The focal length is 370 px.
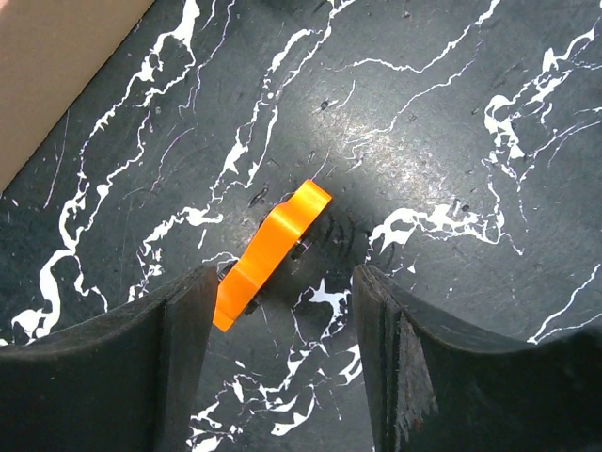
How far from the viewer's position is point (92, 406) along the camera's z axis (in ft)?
0.21

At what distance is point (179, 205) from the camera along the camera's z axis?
202 mm

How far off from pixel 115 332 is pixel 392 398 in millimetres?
68

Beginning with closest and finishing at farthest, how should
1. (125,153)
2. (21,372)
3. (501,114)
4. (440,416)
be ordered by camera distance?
1. (21,372)
2. (440,416)
3. (501,114)
4. (125,153)

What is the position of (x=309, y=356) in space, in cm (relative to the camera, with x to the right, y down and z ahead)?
(0.5, 7.0, 20.4)

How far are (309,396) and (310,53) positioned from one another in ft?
0.60

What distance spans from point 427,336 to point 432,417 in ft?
0.05

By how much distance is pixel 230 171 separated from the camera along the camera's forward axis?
0.642 ft

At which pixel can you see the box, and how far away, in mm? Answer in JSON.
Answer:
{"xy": [56, 56], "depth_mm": 170}

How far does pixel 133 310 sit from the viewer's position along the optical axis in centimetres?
9.3

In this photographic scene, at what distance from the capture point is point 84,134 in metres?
0.20

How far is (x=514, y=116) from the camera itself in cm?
17.4

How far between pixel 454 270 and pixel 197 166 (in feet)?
0.47

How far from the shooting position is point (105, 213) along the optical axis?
20.9 centimetres

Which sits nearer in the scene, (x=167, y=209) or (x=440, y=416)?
(x=440, y=416)

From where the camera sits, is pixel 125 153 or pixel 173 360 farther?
pixel 125 153

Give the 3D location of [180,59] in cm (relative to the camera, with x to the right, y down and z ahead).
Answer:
(-6.3, -8.8, 19.2)

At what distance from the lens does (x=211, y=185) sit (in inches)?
7.81
